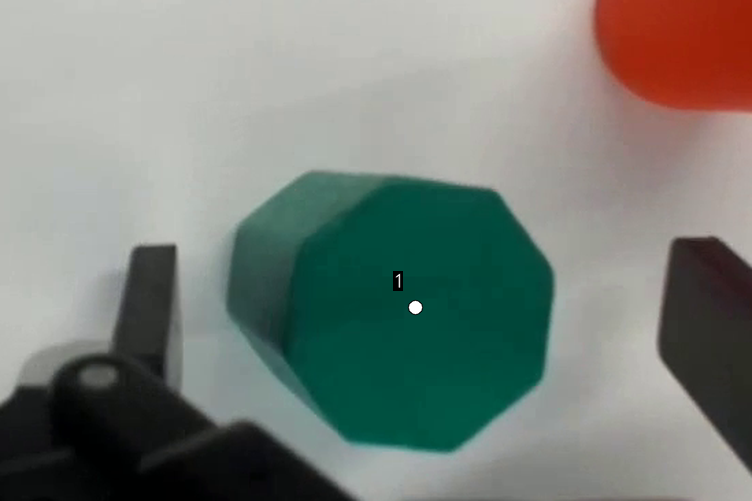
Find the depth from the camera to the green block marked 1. Approximately 14.8 centimetres.
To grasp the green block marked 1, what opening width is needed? Approximately 5.2 centimetres.
